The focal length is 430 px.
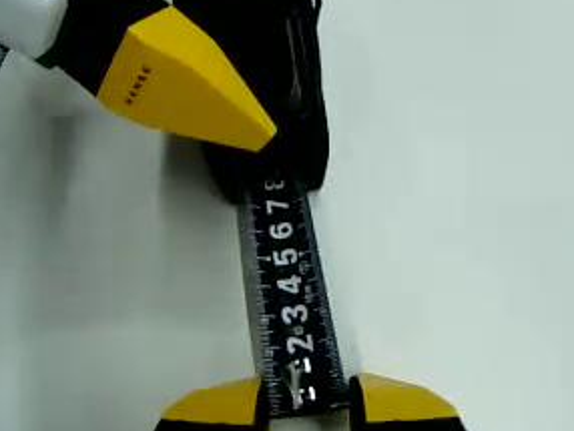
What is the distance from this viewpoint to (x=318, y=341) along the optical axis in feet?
0.39

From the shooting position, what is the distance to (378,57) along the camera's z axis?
7.83 inches

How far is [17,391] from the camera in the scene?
0.13 meters

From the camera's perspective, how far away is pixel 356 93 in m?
0.19

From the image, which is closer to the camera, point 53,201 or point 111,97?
point 111,97

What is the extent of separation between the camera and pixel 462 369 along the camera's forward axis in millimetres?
126

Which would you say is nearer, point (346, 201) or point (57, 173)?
point (346, 201)

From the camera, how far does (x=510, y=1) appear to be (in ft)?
0.72

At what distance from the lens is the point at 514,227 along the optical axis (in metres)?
0.15

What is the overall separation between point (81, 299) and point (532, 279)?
0.17 m

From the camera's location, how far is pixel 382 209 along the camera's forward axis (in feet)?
0.52

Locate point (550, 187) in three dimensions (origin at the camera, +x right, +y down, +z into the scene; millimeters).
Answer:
(111, -10, 154)

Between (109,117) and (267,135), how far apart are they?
0.402ft

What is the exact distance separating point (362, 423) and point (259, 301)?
53 millimetres

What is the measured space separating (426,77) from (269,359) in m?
0.15

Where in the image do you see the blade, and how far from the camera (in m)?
(285, 285), 0.131 m

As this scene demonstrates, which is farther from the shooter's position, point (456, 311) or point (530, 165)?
point (530, 165)

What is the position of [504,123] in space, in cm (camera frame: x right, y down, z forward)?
(9.9, -4.1, 17.2)
